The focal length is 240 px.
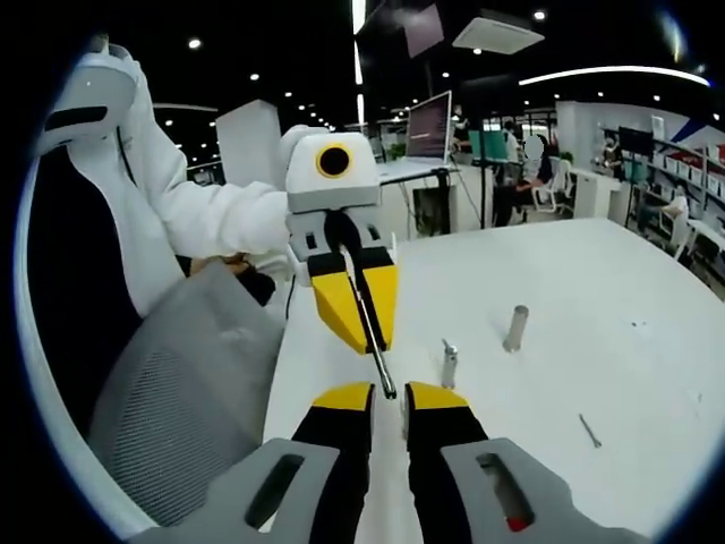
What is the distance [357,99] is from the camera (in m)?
4.18

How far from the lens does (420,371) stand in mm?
277

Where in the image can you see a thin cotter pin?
(384, 367)

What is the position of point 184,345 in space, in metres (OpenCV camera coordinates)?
(-0.235, 0.083, 0.212)

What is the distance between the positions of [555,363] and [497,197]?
7.201 ft

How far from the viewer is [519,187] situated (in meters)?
1.86

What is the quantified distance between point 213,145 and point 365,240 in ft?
19.04

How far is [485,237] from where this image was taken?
23.31 inches

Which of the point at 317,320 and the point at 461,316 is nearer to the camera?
the point at 461,316

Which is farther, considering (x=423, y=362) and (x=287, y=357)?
(x=287, y=357)

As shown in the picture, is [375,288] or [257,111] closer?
[375,288]

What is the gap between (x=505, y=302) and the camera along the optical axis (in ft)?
1.18

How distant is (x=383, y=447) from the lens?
0.645 ft

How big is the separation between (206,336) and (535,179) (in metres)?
2.47

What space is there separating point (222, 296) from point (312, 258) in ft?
0.80

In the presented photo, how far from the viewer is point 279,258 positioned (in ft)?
3.98

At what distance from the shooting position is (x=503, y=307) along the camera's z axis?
350 mm

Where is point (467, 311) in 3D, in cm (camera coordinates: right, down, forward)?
(14.2, 5.4, 36.0)
